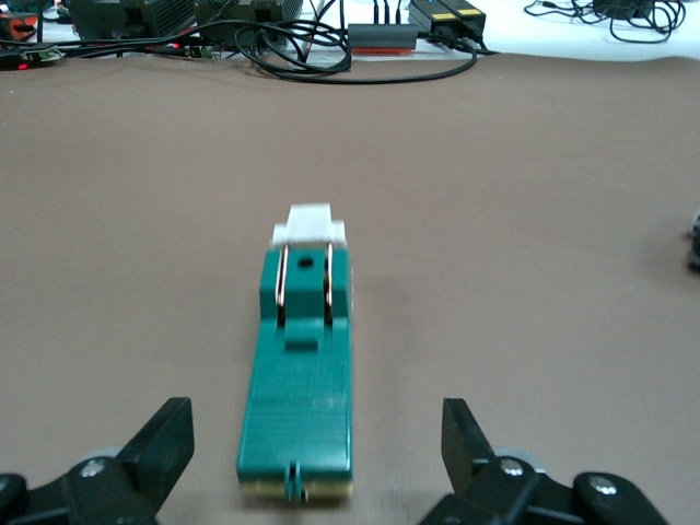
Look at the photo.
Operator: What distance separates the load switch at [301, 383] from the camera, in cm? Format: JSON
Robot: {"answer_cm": 17.9}
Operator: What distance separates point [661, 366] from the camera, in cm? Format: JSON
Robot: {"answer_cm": 21.5}
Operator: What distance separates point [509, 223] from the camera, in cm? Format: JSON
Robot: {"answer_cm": 30.3}
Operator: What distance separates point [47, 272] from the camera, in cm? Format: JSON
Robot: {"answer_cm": 27.1}
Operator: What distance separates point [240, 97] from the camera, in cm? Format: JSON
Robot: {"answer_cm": 46.6}
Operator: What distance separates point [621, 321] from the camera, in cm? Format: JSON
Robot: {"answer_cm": 23.8}
